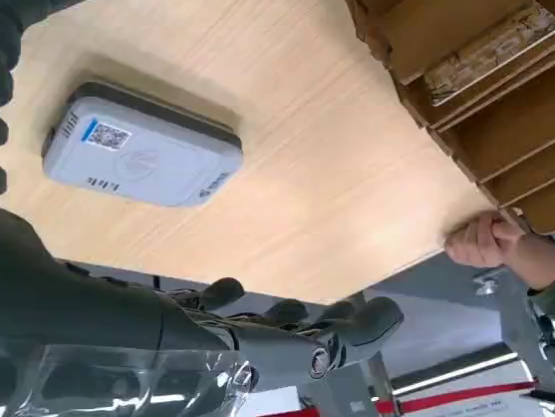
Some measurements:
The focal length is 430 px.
What distance separates the card at pixel <493, 52> from the camera?
From the lens, the card at pixel <493, 52> is about 17.9 centimetres away.
The spot at <338, 260> to the card at pixel <493, 52>, how far?
The distance from the spot at <338, 260> to the card at pixel <493, 52> is 45.3 centimetres.
how about the spot at <233, 260>, is it farther than 70 centimetres from the camera
(yes/no)
no
I'm trying to figure out if the spot at <311, 171> or the spot at <333, 80> is closer to the camera. Which?
Weighing the spot at <311, 171> against the spot at <333, 80> for camera distance, the nearer is the spot at <333, 80>.
Hey, which is nearer the camera, the spot at <342, 177> or the spot at <338, 260>?
In the comparison between the spot at <342, 177> and the spot at <338, 260>, the closer to the camera is the spot at <342, 177>.
